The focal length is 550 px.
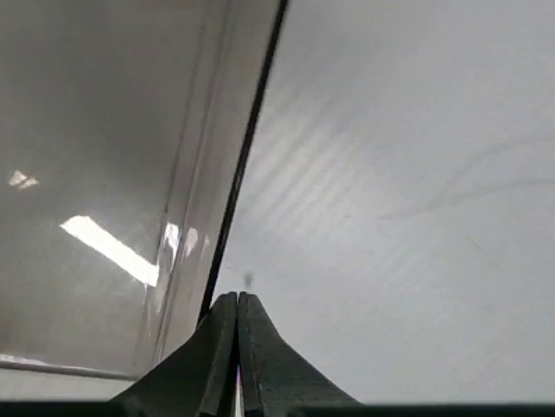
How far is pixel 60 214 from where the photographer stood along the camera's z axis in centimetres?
17.2

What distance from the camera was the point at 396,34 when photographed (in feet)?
0.562

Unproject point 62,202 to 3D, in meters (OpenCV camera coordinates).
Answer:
(-0.069, -0.002, 0.170)

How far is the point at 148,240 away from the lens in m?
0.181

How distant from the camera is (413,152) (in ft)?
0.617

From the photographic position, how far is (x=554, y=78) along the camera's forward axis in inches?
7.39

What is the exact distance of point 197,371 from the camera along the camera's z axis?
8.9 centimetres

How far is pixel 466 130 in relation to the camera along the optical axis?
0.189 meters

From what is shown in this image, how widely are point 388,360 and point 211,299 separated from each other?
0.261 ft

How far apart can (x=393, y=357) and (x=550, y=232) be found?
0.251ft

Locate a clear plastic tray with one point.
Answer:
[2,108]

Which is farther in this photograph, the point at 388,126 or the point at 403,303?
the point at 403,303

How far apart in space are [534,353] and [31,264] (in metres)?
0.206

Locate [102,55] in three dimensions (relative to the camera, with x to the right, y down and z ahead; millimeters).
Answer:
(-50, -44, 155)

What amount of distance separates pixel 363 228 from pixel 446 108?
0.048 meters

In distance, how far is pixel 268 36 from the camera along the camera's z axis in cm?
16.4

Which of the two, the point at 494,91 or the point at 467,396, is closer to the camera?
the point at 494,91

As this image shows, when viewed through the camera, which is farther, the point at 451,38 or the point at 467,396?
the point at 467,396
